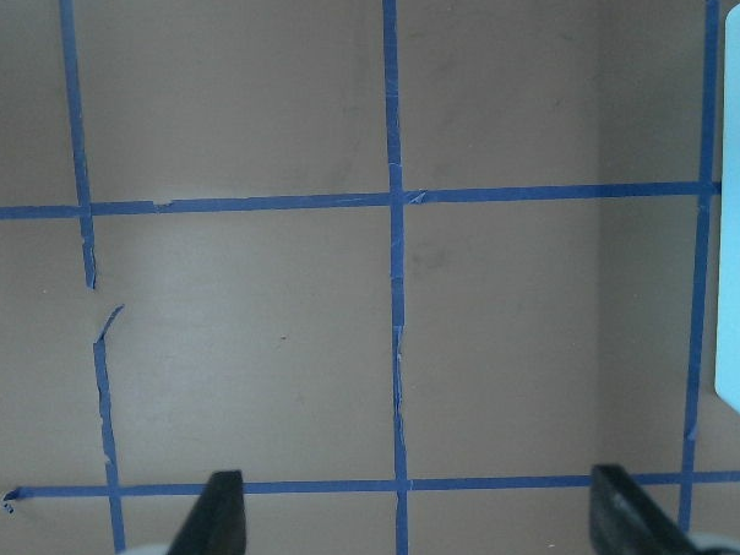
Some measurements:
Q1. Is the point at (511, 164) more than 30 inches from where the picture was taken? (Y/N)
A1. N

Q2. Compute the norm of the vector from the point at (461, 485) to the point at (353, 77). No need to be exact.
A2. 14 inches

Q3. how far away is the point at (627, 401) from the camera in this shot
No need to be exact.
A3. 18 inches

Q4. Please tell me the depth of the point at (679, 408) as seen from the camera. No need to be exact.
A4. 18 inches

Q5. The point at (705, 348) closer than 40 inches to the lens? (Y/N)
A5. Y

